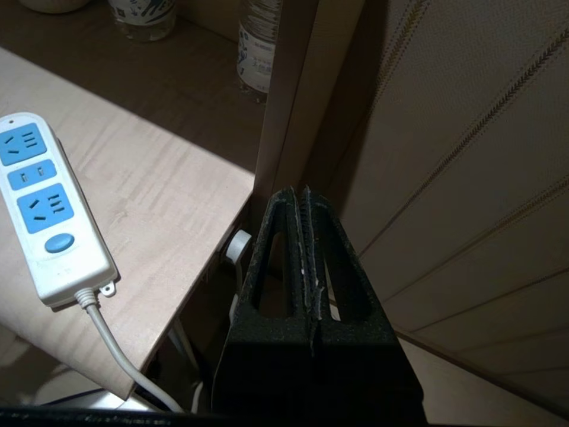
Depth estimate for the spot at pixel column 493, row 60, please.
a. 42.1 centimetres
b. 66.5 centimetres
a
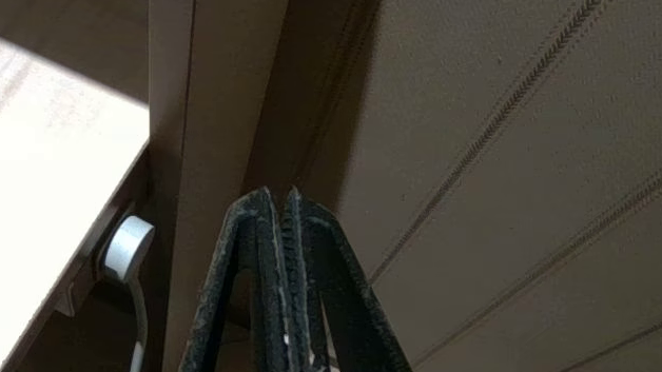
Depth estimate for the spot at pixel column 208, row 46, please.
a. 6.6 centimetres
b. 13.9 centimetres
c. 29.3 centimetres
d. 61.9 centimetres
c
